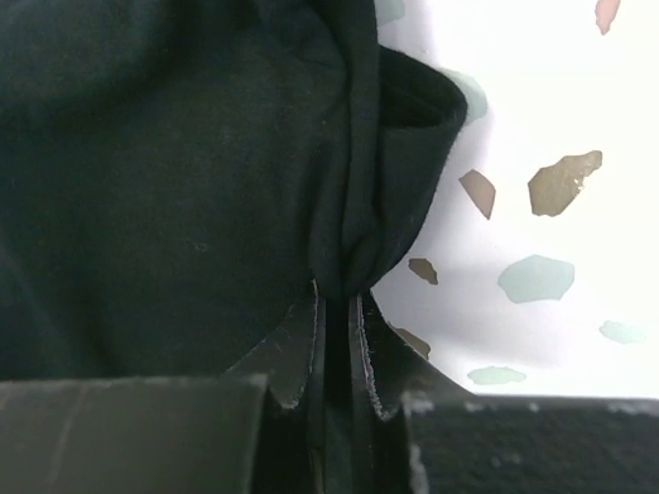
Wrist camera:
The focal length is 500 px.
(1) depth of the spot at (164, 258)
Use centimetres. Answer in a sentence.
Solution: Measured from the camera, the spot at (164, 258) is 15.2 centimetres away.
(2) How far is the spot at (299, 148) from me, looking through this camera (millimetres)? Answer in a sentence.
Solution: The spot at (299, 148) is at a depth of 129 millimetres.
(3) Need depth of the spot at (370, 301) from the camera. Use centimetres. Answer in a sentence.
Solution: From the lens, the spot at (370, 301) is about 12.7 centimetres away.
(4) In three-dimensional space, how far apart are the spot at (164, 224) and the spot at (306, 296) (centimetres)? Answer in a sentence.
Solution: The 3D distance between the spot at (164, 224) and the spot at (306, 296) comes to 5.0 centimetres.
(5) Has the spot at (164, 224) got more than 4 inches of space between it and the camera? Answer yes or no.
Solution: Yes.
